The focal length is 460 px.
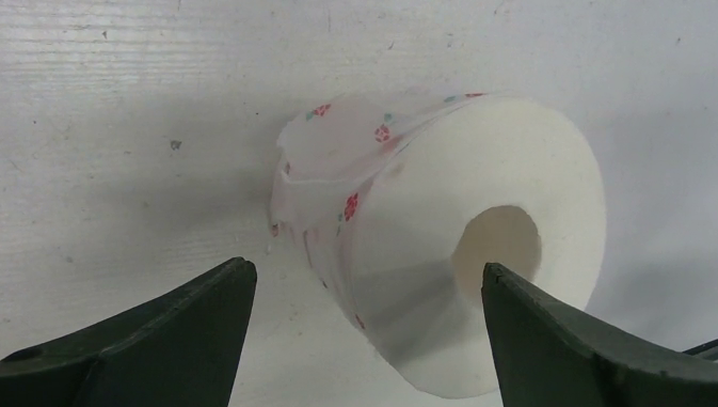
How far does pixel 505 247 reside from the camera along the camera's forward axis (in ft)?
0.545

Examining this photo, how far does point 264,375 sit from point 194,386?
0.546ft

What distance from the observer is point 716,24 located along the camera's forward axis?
0.341m

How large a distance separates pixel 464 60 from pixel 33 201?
0.738 ft

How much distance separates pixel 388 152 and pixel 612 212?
275 millimetres

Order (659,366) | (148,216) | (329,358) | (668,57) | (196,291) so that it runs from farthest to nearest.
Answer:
1. (668,57)
2. (329,358)
3. (148,216)
4. (196,291)
5. (659,366)

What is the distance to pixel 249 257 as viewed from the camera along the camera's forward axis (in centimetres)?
24.3

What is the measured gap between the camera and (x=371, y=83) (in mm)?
248

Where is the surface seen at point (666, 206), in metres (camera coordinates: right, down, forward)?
(0.253, 0.003, 0.365)

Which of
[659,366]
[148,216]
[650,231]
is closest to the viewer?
[659,366]

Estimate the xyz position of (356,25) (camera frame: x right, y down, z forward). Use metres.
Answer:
(-0.001, -0.091, 0.238)

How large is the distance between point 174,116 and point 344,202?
11.4cm

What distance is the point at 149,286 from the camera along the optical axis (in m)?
0.228

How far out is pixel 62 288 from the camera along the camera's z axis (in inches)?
8.39

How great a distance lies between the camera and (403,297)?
0.480ft

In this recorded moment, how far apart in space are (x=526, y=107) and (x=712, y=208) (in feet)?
1.171

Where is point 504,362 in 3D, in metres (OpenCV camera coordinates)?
(0.039, 0.042, 0.119)

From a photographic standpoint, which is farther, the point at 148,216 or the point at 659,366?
the point at 148,216

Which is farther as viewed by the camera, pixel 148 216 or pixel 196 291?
pixel 148 216

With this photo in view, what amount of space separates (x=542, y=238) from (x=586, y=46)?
0.640 feet

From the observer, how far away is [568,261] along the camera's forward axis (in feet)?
0.563

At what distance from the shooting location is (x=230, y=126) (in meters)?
0.226

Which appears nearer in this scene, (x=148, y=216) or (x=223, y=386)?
(x=223, y=386)
